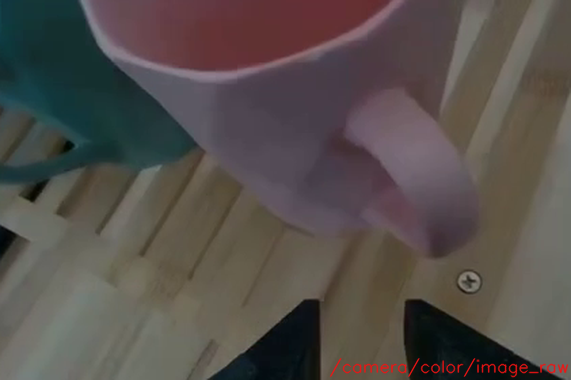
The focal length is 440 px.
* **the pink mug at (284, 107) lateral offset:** left 18 millimetres
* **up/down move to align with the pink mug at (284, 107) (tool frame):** up 52 millimetres
